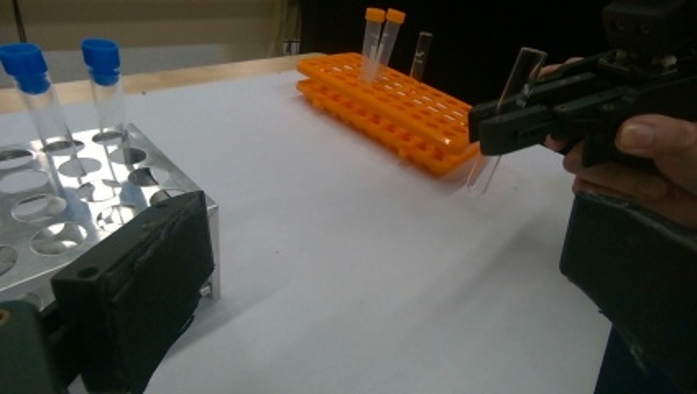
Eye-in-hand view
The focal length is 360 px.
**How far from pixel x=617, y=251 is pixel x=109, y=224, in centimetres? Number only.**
18.5

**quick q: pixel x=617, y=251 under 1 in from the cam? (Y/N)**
N

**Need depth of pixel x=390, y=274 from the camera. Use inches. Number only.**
10.6

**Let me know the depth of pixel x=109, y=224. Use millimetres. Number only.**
159

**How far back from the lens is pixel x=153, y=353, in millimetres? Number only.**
66

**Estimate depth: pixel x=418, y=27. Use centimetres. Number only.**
123.8

